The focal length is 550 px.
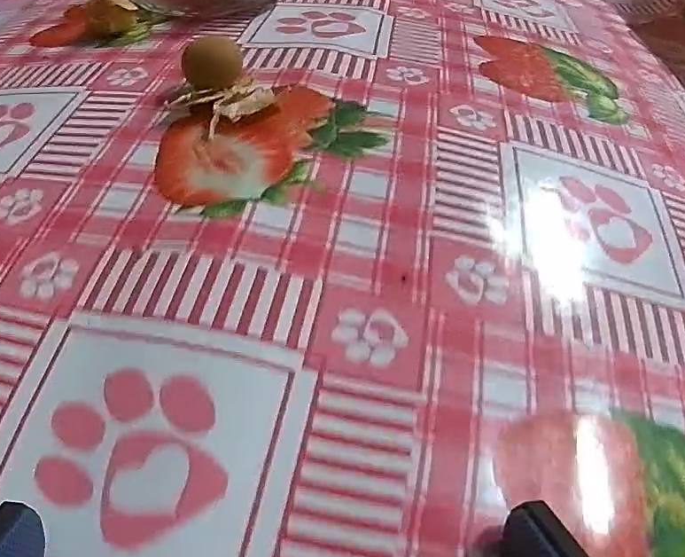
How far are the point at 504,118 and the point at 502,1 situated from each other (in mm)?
186

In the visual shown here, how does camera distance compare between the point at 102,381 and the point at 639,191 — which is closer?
the point at 102,381

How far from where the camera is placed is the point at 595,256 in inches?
6.90

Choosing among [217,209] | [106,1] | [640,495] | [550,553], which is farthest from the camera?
[106,1]

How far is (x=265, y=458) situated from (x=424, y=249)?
82 mm

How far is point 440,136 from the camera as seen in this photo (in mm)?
211

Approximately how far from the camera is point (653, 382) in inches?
5.64

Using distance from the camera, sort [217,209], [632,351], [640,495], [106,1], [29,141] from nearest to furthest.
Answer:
[640,495] → [632,351] → [217,209] → [29,141] → [106,1]

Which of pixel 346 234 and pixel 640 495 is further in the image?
pixel 346 234

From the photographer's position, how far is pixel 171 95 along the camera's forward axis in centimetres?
21.8

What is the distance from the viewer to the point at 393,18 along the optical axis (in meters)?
0.296

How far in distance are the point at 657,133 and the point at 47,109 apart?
0.971ft

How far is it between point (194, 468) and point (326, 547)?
3.5 cm

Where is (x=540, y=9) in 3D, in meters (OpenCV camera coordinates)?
(0.151, -0.202, 0.353)

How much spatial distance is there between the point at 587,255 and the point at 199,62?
16.3 centimetres

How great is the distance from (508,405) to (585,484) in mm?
29

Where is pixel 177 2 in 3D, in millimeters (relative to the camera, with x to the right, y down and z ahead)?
(-85, -157, 266)

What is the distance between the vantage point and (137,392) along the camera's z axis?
12.5 centimetres

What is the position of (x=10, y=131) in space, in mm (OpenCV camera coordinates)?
(-140, -69, 198)

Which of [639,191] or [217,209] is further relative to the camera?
[639,191]

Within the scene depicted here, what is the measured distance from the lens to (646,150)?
232 mm

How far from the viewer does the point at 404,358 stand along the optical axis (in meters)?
0.140

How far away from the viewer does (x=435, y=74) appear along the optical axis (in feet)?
0.817
